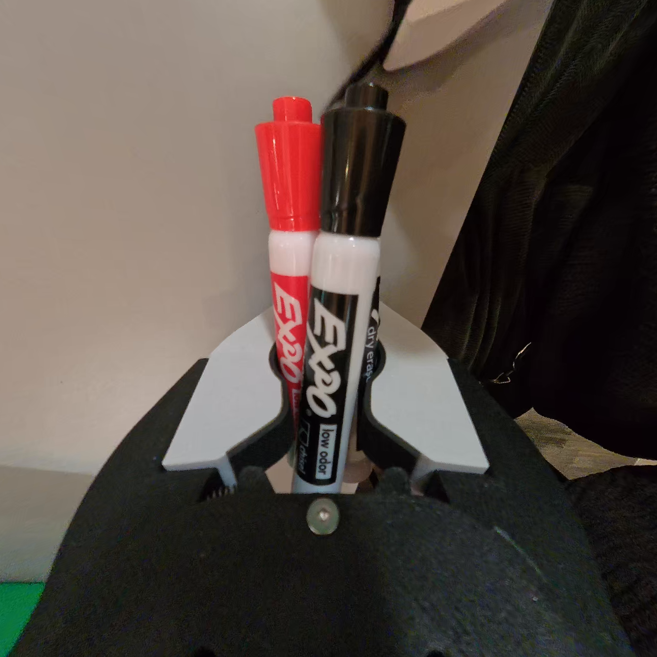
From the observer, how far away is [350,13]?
11.6 cm

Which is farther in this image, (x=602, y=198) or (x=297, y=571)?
(x=602, y=198)

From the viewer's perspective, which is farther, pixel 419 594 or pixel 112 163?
pixel 112 163

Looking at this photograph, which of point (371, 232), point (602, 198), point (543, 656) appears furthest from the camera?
point (602, 198)

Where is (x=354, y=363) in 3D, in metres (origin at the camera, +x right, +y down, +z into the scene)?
(0.007, 0.009, 0.075)

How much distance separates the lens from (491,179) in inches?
8.90

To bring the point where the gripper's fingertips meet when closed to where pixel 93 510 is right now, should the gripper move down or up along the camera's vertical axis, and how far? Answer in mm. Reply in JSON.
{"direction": "down", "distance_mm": 45}

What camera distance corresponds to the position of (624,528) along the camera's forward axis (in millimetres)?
173

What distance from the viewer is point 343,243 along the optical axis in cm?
6.3

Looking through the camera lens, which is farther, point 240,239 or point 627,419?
point 627,419

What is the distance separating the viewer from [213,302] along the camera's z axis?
0.471 ft

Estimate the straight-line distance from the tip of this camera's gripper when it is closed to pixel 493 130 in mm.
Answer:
131

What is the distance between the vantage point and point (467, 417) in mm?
73

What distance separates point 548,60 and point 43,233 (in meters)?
0.336

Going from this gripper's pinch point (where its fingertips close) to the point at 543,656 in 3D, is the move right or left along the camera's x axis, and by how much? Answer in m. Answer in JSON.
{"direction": "right", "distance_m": 0.030}

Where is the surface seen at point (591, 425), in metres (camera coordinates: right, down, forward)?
(0.230, 0.085, 0.241)

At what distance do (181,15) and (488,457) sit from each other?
0.181m

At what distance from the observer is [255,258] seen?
0.141m

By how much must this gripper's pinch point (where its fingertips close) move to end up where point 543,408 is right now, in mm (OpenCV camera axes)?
(218, 90, 133)

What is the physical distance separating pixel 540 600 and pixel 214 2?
0.636ft

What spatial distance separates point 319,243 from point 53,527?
0.237 metres

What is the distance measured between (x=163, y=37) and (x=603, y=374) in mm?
322

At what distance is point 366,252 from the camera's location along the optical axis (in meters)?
0.064

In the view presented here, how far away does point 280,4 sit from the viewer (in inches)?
4.36

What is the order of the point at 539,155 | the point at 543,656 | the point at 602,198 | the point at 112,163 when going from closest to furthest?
the point at 543,656 → the point at 112,163 → the point at 602,198 → the point at 539,155

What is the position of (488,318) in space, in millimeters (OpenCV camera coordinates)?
(149, -9, 257)

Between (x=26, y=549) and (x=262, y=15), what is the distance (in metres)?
0.307
